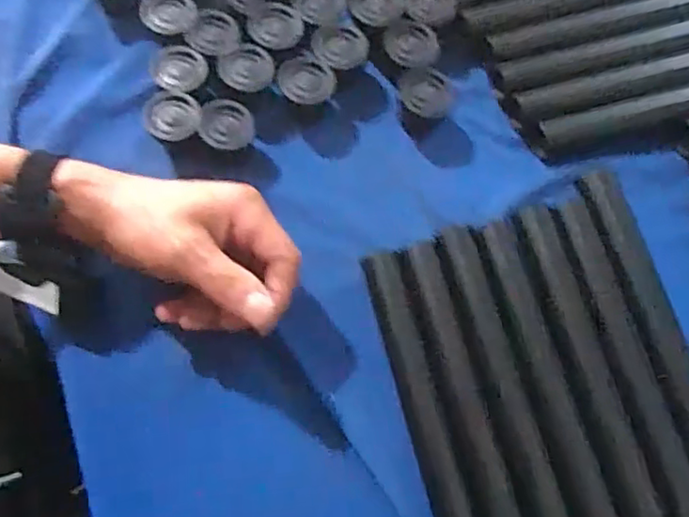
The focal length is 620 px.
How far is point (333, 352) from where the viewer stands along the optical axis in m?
0.397

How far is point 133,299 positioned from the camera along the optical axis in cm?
37.7

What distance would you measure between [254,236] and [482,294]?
15.4cm

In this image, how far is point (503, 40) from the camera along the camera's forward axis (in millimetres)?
447

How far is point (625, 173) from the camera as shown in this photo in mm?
435

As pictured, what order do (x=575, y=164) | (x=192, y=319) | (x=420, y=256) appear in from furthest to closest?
1. (x=575, y=164)
2. (x=420, y=256)
3. (x=192, y=319)

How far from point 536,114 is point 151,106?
263 mm

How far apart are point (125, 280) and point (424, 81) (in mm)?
238

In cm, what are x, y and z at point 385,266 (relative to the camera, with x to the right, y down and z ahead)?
(2.6, 0.5, 39.7)

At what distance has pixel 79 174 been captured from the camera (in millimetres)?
344

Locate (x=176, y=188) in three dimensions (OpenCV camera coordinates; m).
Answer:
(-0.095, -0.040, 0.343)

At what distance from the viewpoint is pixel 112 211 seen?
33.6 cm

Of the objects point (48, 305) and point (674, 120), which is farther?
point (674, 120)

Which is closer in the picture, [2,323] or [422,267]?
[422,267]

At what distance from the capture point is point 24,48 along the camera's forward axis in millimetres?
446

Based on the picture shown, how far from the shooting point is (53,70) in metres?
0.441

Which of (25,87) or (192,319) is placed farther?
(25,87)

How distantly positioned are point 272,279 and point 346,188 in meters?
0.107

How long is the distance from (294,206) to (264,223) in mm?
74

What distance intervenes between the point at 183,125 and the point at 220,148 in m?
0.029

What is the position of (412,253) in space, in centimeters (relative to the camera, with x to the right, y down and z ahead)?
(4.2, -0.3, 39.4)

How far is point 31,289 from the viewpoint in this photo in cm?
36.5

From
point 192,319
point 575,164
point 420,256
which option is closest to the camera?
point 192,319
